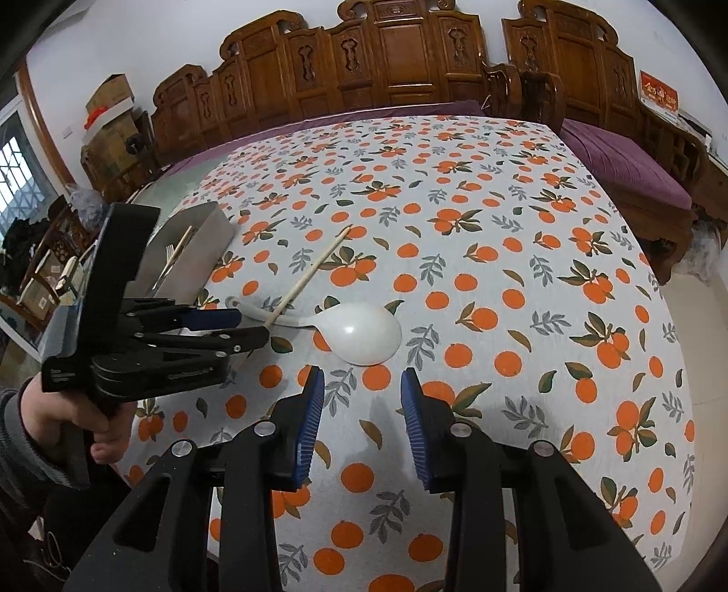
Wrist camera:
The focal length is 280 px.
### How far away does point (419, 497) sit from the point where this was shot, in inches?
5.7 in

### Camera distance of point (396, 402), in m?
0.187 m

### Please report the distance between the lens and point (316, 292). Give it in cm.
26.3 cm

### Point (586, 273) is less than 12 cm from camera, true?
no

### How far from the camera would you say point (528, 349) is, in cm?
18.6 cm

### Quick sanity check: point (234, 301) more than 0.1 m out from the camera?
yes

